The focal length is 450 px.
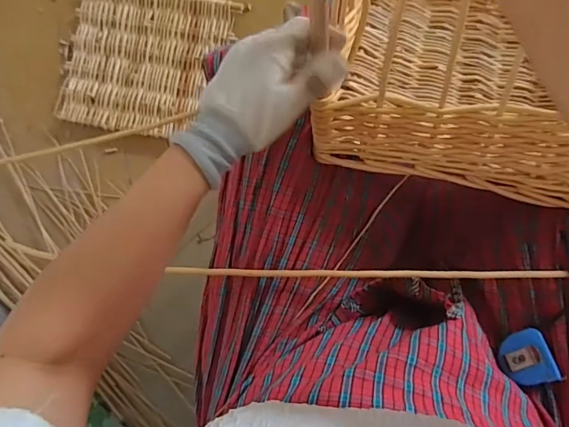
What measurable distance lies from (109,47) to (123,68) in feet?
0.151

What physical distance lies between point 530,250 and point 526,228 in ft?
0.086

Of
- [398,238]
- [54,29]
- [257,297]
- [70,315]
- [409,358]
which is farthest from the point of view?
[54,29]

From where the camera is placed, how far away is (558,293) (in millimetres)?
436

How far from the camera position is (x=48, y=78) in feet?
3.106

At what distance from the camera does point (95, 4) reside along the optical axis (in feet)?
2.988

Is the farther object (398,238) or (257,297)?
(398,238)

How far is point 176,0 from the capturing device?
894mm

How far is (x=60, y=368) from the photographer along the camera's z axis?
328 millimetres

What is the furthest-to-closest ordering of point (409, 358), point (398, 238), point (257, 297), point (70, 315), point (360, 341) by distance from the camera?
point (398, 238) > point (257, 297) > point (360, 341) > point (409, 358) > point (70, 315)

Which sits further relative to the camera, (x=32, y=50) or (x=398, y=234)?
(x=32, y=50)

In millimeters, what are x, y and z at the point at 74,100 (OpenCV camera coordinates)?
(-402, -216, 914)

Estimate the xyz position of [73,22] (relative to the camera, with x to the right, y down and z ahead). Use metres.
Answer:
(-0.412, -0.374, 0.940)

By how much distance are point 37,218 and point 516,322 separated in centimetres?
90.1

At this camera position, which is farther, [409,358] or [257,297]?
[257,297]

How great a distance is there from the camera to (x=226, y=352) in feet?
1.639

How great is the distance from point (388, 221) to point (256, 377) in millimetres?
279

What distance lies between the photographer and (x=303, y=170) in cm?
49.2

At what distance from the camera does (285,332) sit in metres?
0.475

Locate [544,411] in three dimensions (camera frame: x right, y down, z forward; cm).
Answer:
(25.7, 19.6, 42.1)

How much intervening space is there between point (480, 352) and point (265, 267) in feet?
0.754

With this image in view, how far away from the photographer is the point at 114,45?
3.003 ft

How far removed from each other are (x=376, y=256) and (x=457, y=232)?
0.202 meters
